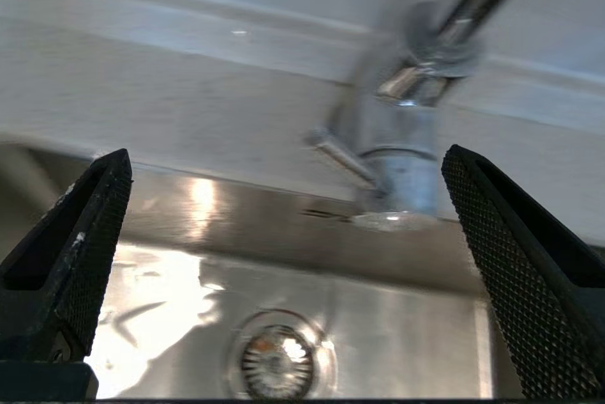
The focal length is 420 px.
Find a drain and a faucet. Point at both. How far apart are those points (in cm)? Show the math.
Drain: pixel (283, 358), depth ≈ 47.1 cm
Faucet: pixel (373, 139), depth ≈ 25.6 cm
Gap in the image plane ≈ 23.1 cm
Depth gap = 47.1 - 25.6 = 21.5 cm
Total distance = √(gap in the image plane² + depth gap²) = √(23.1² + 21.5²) = 31.6 cm
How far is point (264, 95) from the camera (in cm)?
35.1
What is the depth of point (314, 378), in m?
0.47
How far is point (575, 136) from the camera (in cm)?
37.7
